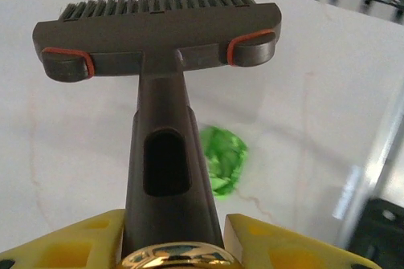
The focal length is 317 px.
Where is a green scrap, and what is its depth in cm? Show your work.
Location: (224, 160)
Endpoints: (220, 127), (234, 189)
Apparent size = √((234 − 220)² + (189 − 127)²) = 64 px
Actual size ≈ 5.7 cm
Depth = focal length × actual size / apparent size = 317 × 5.7 / 64 = 28.2 cm
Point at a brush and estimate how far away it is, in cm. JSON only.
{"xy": [164, 44], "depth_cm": 15.0}
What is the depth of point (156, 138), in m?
0.09
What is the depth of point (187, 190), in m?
0.08
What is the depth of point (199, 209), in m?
0.07
